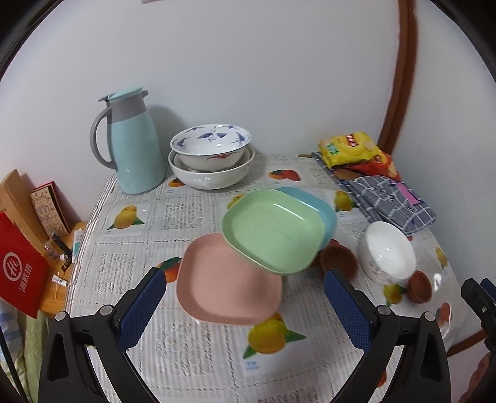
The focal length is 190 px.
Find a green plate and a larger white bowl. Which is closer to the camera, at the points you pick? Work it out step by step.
Green plate: pixel (273, 231), depth ≈ 29.7 cm
Larger white bowl: pixel (214, 176), depth ≈ 35.3 cm
Comparison: 29.7 < 35.3
Answer: green plate
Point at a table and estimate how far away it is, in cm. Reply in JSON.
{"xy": [192, 356], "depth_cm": 18.9}
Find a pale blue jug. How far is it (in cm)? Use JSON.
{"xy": [133, 145], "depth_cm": 32.8}
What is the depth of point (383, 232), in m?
0.295
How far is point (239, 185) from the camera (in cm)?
43.2
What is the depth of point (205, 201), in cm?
38.9
